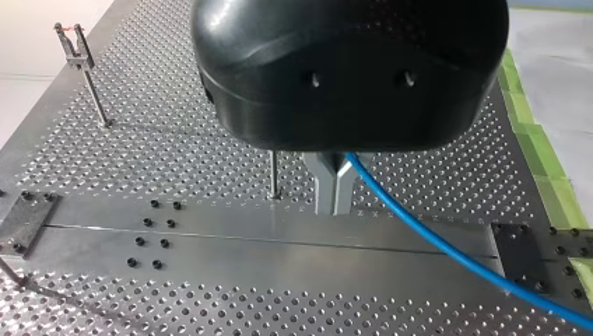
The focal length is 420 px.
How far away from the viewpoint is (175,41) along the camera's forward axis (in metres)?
0.848

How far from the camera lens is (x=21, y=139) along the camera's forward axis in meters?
0.649

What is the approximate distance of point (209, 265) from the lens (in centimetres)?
51.4

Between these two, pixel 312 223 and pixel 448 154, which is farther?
pixel 448 154

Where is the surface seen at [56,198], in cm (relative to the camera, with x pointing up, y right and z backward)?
(-2.8, -32.7, -57.3)

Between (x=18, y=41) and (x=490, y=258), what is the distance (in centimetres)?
191.9

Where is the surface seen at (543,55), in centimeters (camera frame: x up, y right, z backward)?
(24.5, 48.7, -85.5)

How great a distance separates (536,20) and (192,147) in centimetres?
81.4

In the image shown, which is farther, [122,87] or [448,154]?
[122,87]

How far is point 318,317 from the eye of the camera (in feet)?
1.555

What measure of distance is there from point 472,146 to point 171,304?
494mm

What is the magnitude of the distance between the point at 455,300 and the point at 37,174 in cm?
58.1

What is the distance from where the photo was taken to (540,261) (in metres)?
0.530

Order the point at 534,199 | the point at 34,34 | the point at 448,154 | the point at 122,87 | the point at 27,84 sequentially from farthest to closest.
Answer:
the point at 27,84
the point at 34,34
the point at 122,87
the point at 448,154
the point at 534,199

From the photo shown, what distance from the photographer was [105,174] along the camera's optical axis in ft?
1.996

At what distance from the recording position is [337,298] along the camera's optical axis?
49.4cm

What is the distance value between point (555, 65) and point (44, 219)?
914 millimetres

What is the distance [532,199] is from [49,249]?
25.12 inches

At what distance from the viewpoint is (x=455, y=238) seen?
55.0cm

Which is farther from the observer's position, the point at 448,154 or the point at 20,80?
the point at 20,80

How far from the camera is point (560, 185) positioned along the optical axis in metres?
0.617

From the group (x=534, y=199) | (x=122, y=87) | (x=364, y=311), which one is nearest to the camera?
(x=364, y=311)

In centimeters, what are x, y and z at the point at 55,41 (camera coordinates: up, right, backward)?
(54.3, -97.7, -170.3)
